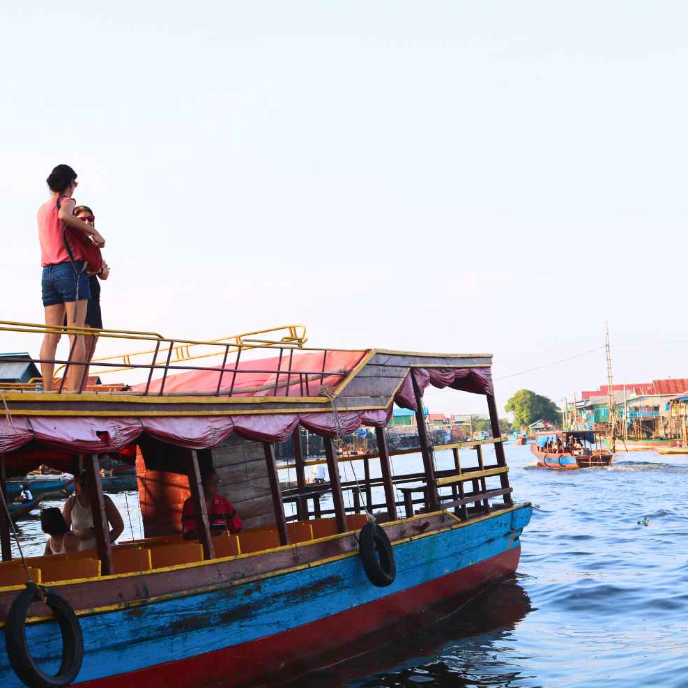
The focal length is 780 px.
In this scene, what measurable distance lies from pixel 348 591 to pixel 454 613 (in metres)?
2.84

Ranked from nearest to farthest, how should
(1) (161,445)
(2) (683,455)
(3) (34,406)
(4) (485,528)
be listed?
(3) (34,406) < (1) (161,445) < (4) (485,528) < (2) (683,455)

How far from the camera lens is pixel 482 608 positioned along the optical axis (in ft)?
38.2

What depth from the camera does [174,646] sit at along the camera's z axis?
703 centimetres

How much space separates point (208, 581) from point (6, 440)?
2366 mm

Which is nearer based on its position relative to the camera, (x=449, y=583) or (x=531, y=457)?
(x=449, y=583)

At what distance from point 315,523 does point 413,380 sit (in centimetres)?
241

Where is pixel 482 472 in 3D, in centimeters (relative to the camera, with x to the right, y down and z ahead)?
(215, 200, 1214)

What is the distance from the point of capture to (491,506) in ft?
43.3

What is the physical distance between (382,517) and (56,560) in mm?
4447

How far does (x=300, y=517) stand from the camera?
1205 cm

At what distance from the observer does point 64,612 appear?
20.0 ft

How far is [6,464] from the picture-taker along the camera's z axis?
844cm

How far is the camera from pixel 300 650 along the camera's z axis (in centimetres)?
829

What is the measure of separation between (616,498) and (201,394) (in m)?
25.0

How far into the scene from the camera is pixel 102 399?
6.95m

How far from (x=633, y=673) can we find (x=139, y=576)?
5.43 m

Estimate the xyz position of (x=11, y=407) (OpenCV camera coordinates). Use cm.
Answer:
(-267, 51, 631)

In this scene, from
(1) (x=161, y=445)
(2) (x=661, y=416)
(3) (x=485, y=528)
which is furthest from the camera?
(2) (x=661, y=416)

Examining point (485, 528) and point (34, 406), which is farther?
point (485, 528)

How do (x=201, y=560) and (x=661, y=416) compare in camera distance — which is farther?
(x=661, y=416)

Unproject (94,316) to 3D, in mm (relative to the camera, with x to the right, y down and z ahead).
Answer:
(-2547, -277, 8007)

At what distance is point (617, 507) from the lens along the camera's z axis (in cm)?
2642
